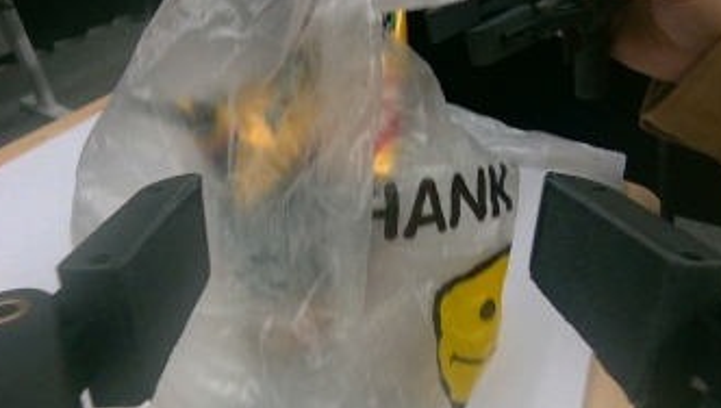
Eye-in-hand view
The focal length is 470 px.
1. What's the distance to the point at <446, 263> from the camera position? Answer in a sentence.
The point at <446, 263> sits about 221 mm away.
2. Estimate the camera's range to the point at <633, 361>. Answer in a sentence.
The point at <633, 361> sits about 80 mm away.
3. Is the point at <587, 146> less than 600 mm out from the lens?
yes
